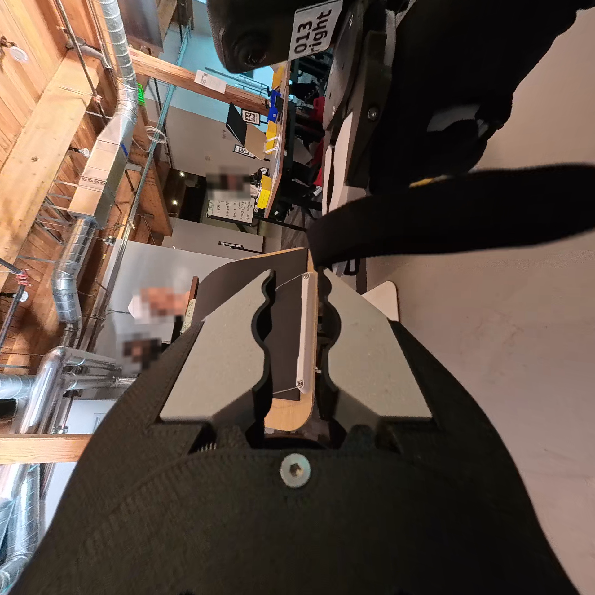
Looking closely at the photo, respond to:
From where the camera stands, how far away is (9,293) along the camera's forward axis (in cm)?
285.1

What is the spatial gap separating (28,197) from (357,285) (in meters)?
3.697

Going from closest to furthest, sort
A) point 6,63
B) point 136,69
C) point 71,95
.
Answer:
point 6,63 < point 71,95 < point 136,69

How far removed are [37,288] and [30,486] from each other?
232.9cm

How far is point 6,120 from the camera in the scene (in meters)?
2.600

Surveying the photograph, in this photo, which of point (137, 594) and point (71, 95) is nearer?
point (137, 594)

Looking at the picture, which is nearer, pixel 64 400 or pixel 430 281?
pixel 430 281

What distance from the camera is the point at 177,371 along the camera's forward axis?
7.5 cm

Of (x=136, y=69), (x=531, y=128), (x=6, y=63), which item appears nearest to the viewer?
(x=531, y=128)

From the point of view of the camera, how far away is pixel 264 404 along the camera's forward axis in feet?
0.249

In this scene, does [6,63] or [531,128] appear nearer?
[531,128]

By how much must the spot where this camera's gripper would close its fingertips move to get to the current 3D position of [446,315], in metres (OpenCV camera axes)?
(0.219, 0.043, 0.215)

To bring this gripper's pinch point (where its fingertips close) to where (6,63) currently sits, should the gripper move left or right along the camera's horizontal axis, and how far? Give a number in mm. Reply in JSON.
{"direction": "left", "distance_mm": 2929}

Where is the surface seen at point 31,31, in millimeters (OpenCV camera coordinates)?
(-2904, -2907, 2728)

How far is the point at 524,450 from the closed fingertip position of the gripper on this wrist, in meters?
0.308

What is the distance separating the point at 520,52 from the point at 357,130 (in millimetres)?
95

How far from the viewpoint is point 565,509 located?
0.726 ft

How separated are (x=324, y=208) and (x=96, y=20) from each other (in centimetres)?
483.6

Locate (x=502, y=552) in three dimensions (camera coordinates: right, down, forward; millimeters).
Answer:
(33, 41, 40)

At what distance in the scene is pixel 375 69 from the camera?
0.427 feet

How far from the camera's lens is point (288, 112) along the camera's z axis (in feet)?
8.520

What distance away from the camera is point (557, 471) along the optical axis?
230mm

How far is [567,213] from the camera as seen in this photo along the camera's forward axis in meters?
0.082

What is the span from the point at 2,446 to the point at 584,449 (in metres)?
3.234

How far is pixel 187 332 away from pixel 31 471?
3945 mm

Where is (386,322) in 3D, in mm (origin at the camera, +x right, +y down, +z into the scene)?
(33, 9, 94)

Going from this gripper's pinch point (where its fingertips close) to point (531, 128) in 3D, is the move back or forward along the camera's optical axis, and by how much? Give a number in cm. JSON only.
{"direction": "forward", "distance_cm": 14.0}
